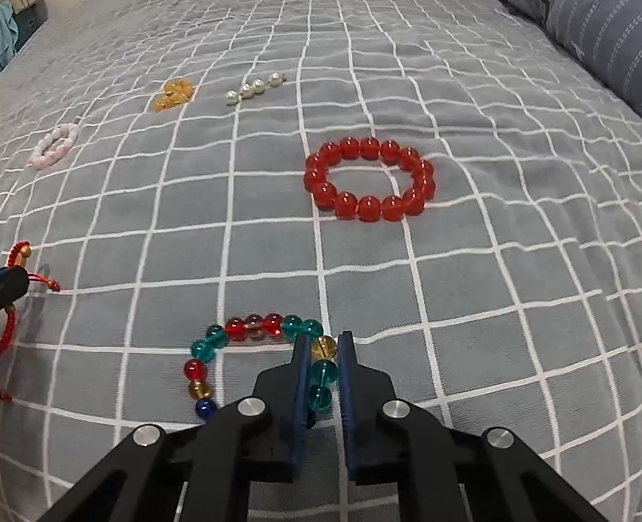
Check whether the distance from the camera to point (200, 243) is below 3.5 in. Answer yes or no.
no
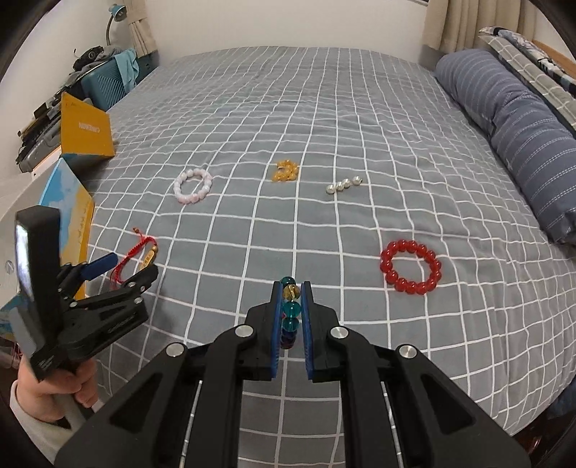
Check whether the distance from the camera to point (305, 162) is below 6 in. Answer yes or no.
no
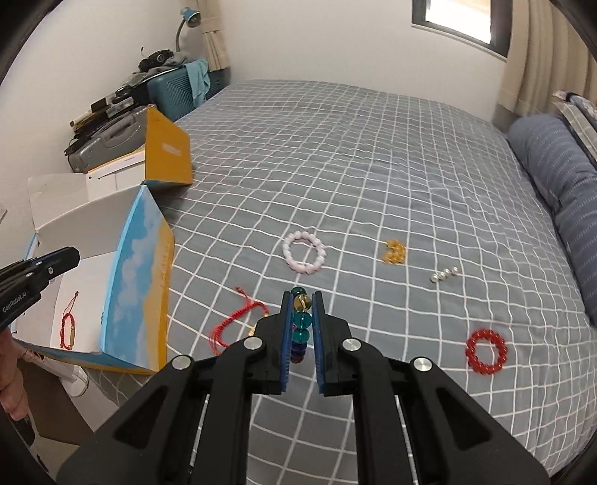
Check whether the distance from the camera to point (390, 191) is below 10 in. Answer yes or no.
no
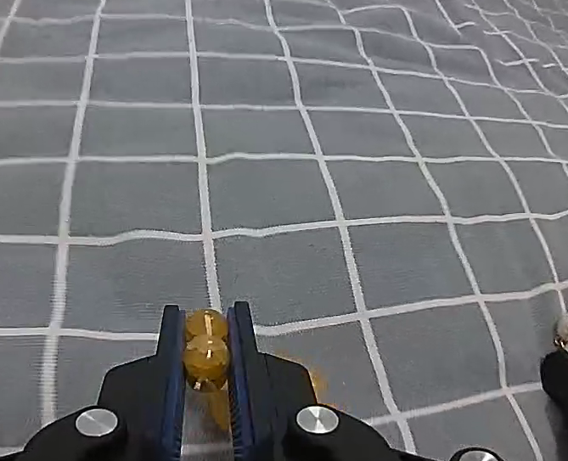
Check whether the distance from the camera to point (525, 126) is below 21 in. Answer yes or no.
yes
